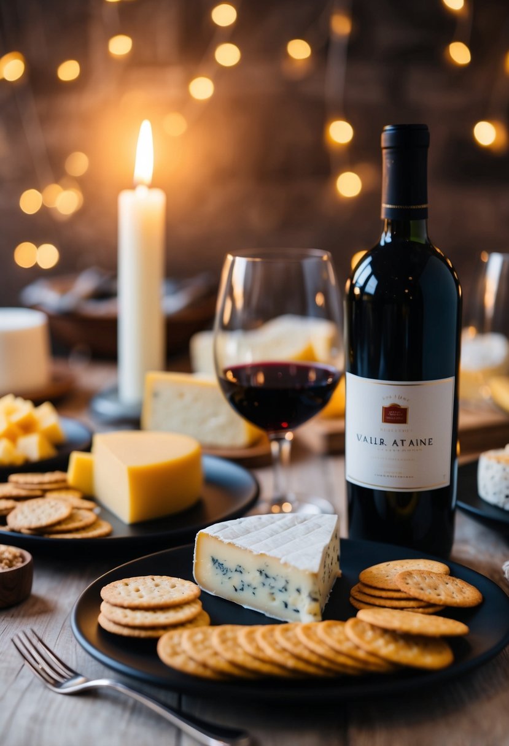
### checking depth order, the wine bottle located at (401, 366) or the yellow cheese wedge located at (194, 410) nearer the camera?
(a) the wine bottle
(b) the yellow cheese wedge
a

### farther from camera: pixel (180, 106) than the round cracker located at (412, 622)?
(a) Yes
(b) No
a

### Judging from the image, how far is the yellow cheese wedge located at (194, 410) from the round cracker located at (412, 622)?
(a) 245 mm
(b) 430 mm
b

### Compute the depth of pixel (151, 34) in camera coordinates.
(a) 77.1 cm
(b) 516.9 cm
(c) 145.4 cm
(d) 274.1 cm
c

